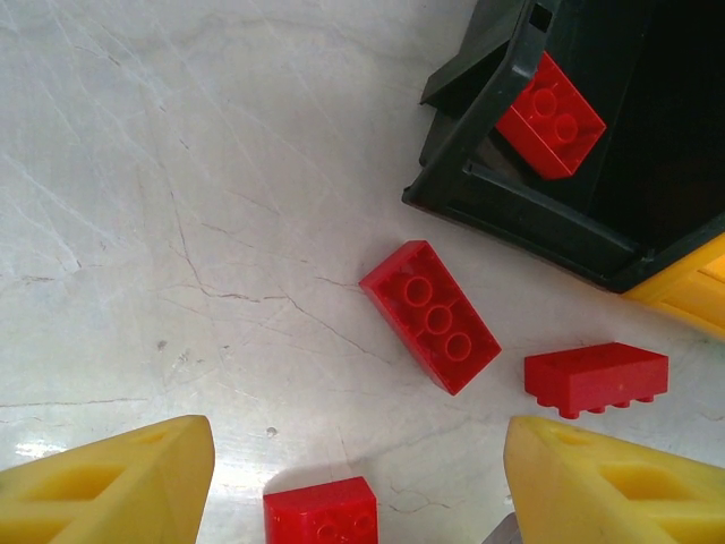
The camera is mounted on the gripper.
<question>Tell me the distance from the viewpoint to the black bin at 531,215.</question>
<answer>18.3 centimeters</answer>
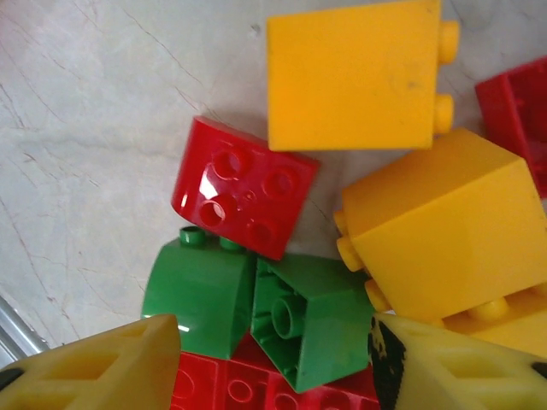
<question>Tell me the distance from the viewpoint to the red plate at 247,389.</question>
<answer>11.9 centimeters</answer>
